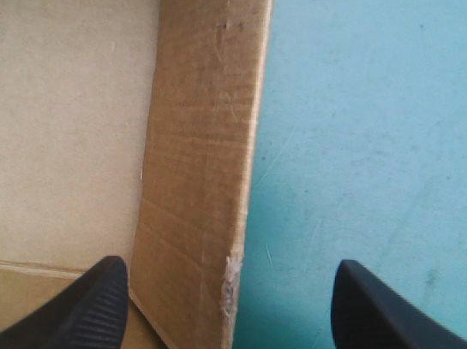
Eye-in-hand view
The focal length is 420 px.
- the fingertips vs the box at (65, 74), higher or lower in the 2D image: lower
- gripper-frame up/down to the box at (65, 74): up 0.04 m
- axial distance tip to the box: 0.14 m
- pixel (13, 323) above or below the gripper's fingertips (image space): below
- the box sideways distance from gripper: left 0.09 m
